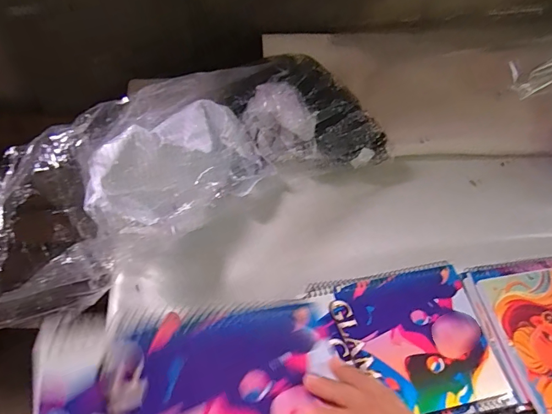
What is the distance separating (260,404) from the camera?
0.286 m

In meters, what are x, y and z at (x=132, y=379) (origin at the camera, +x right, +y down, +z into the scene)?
(-0.090, 0.107, 0.254)

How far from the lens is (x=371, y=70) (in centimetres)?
67.9

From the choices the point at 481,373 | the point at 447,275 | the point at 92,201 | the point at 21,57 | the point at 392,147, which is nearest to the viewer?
the point at 92,201

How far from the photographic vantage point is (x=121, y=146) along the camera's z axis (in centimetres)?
41.6

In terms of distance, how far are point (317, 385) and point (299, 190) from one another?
325 millimetres

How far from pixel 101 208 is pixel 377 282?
0.316m

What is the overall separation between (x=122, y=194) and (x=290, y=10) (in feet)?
1.501

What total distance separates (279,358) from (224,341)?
0.142ft

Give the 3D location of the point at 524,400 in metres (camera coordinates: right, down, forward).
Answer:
(0.258, 0.201, 0.432)

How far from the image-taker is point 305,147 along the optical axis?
1.780ft

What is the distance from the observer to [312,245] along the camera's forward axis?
532mm

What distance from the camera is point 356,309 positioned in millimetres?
470

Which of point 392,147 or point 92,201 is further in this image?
point 392,147

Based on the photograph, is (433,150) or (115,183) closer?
(115,183)

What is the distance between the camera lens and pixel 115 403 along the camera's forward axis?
252 millimetres

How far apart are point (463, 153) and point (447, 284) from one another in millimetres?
226

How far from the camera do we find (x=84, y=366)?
0.252 m

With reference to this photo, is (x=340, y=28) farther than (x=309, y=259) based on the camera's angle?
Yes

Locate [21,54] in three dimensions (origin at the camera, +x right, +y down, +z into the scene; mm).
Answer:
(-423, -254, 672)

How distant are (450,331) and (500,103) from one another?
0.378m

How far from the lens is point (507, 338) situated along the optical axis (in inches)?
18.24

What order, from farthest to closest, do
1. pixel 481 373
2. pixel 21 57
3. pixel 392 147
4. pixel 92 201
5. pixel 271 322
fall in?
pixel 21 57 → pixel 392 147 → pixel 481 373 → pixel 92 201 → pixel 271 322
